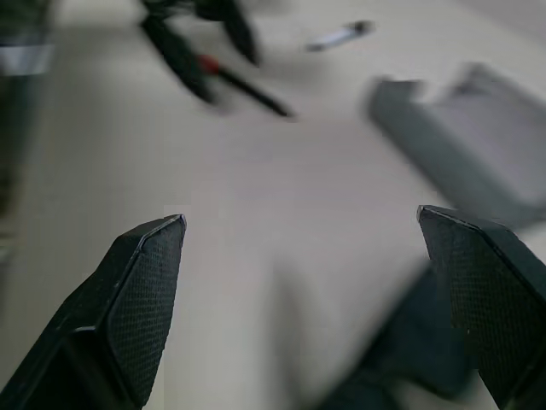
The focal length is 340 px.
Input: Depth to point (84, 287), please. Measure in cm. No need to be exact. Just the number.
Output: 6
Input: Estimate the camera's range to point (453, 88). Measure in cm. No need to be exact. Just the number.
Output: 32
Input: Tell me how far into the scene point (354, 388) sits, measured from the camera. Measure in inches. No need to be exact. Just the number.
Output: 6
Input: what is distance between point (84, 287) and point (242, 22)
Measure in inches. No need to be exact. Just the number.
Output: 10
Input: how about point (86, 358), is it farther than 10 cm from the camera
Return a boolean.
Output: False
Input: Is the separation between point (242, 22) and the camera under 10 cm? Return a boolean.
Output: False
